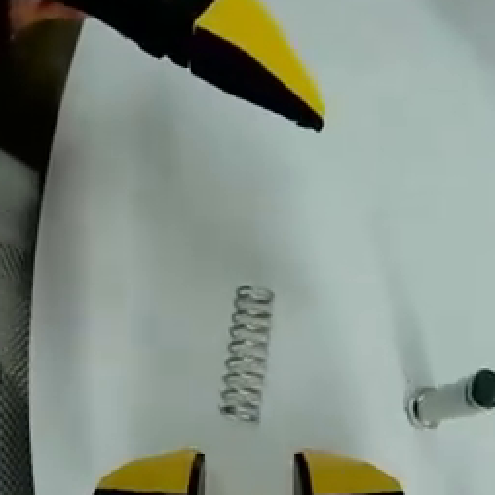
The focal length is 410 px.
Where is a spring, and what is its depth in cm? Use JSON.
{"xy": [246, 351], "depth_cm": 16.5}
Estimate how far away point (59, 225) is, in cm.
20.4
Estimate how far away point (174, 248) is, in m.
0.189
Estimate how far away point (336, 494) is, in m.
0.079
